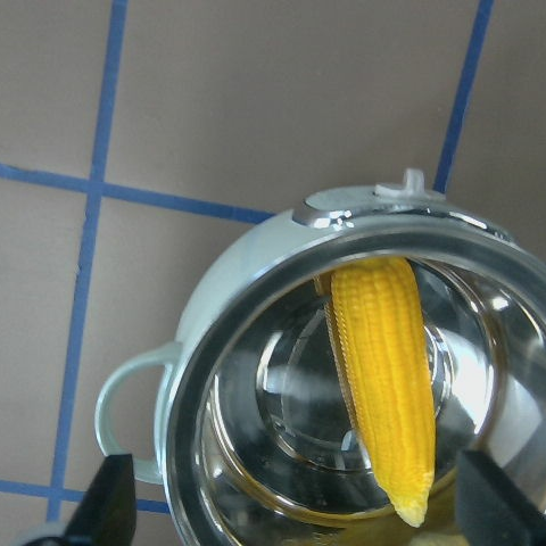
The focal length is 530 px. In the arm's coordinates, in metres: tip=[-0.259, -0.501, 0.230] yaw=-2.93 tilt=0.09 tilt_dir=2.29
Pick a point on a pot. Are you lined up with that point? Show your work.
Pot: pixel (258, 463)
Spot straight below the gripper: (252, 294)
Gap right in the image ≈ 0.000 m
Gap up in the image ≈ -0.103 m
Image right, in the arm's axes = (cos(yaw), sin(yaw)) = (cos(-2.93), sin(-2.93)) = (-0.978, -0.210)
Image up, in the arm's axes = (-sin(yaw), cos(yaw)) = (0.210, -0.978)
Move = gap right × image right + gap up × image up = 0.000 × (-0.978, -0.210) + (-0.103) × (0.210, -0.978) = (-0.022, 0.101) m
Goal = tip + move = (-0.259, -0.501) + (-0.022, 0.101) = (-0.281, -0.400) m
Length of the move = √((-0.022)² + 0.101²) = 0.103 m
Lined up (within 0.02 m)? 0.103 ≥ 0.02, so no
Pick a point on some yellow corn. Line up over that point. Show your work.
Yellow corn: pixel (374, 307)
Spot straight below the gripper: (252, 294)
Gap right in the image ≈ 0.063 m
Gap up in the image ≈ 0.013 m, after correcting for the viewing angle (in raw pixels, the point is below the landing spot)
Image right, in the arm's axes = (cos(yaw), sin(yaw)) = (cos(-2.93), sin(-2.93)) = (-0.978, -0.210)
Image up, in the arm's axes = (-sin(yaw), cos(yaw)) = (0.210, -0.978)
Move = gap right × image right + gap up × image up = 0.063 × (-0.978, -0.210) + 0.013 × (0.210, -0.978) = (-0.059, -0.026) m
Goal = tip + move = (-0.259, -0.501) + (-0.059, -0.026) = (-0.318, -0.527) m
Length of the move = √((-0.059)² + (-0.026)²) = 0.064 m
Lined up before the move (within 0.02 m)? 0.064 ≥ 0.02, so no
